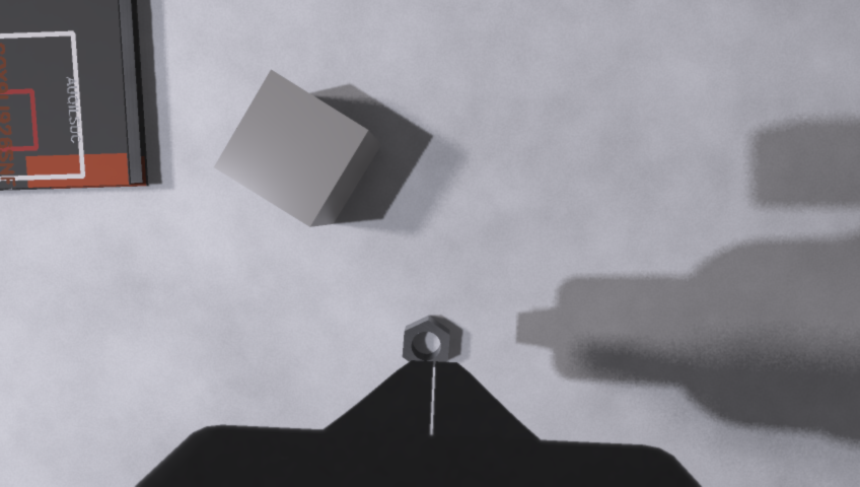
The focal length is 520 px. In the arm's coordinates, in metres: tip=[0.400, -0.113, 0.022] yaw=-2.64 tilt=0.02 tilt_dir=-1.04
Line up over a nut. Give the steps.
Nut: at (431, 328)
Going straight down, the gripper lands at: (435, 334)
Offset right in the image ≈ -0.001 m
Offset up in the image ≈ 0.002 m
Image right, in the arm's axes = (cos(yaw), sin(yaw)) = (cos(-2.64), sin(-2.64)) = (-0.877, -0.481)
Image up, in the arm's axes = (-sin(yaw), cos(yaw)) = (0.481, -0.877)
Move = offset right × image right + offset up × image up = -0.001 × (-0.877, -0.481) + 0.002 × (0.481, -0.877) = (0.002, -0.001) m
New position = tip + move = (0.400, -0.113) + (0.002, -0.001) = (0.402, -0.114) m
Length of the move = √(0.002² + (-0.001)²) = 0.002 m
Lined up to begin with (within 0.02 m)? 0.002 < 0.02, so yes
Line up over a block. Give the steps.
Block: at (297, 152)
Going straight down, the gripper lands at: (435, 334)
Offset right in the image ≈ -0.051 m
Offset up in the image ≈ 0.070 m
Image right, in the arm's axes = (cos(yaw), sin(yaw)) = (cos(-2.64), sin(-2.64)) = (-0.877, -0.481)
Image up, in the arm's axes = (-sin(yaw), cos(yaw)) = (0.481, -0.877)
Move = offset right × image right + offset up × image up = -0.051 × (-0.877, -0.481) + 0.070 × (0.481, -0.877) = (0.078, -0.037) m
New position = tip + move = (0.400, -0.113) + (0.078, -0.037) = (0.478, -0.150) m
Length of the move = √(0.078² + (-0.037)²) = 0.086 m
Lined up to begin with (within 0.02 m)? 0.086 ≥ 0.02, so no
